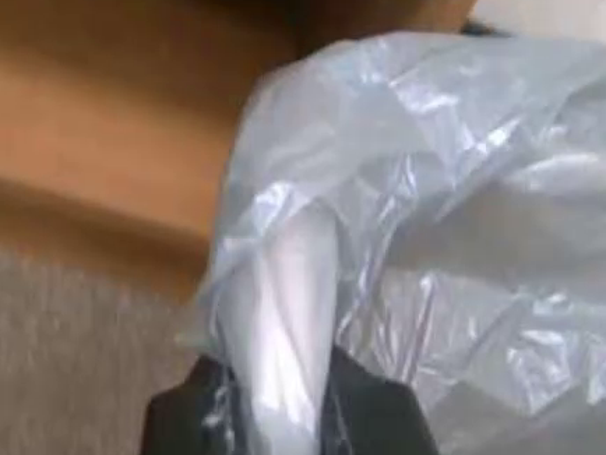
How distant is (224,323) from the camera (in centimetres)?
13.2

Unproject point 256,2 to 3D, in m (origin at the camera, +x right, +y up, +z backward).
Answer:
(-0.040, 0.137, -0.572)

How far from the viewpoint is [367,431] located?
11.2 centimetres

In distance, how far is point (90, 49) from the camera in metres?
0.466

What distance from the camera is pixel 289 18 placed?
0.579m

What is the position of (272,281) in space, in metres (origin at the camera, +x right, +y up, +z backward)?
(-0.006, -0.008, -0.133)

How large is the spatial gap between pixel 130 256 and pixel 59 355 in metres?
0.067

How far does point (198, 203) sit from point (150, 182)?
0.109 feet

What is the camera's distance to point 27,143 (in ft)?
1.334

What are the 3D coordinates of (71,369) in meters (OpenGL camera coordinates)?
(-0.146, -0.067, -0.410)

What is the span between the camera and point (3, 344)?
0.395 metres

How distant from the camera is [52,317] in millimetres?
419

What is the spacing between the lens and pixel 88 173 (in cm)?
41.6

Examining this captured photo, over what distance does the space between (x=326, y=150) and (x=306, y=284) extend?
0.027 metres

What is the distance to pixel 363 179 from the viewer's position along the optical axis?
0.150m

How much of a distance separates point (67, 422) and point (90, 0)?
232mm
